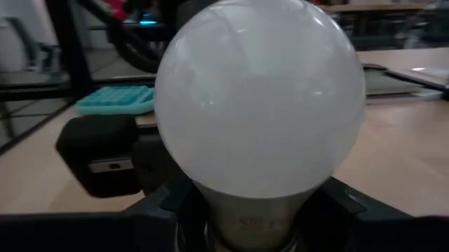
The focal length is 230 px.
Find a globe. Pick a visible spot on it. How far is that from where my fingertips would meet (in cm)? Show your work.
Where the fingertips would meet: at (249, 167), depth ≈ 10.9 cm
Globe: at (259, 98), depth ≈ 5.6 cm
Ahead = object depth - fingertip depth = 5.6 - 10.9 = -5.3 cm
Right of the fingertips ≈ -0.3 cm
Down from the fingertips ≈ -2.6 cm
Distance = √(ahead² + right² + down²) = √((-5.3)² + (-0.3)² + (-2.6)²) = 5.9 cm
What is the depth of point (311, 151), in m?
0.059
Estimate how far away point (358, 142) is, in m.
0.283
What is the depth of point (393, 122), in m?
0.329
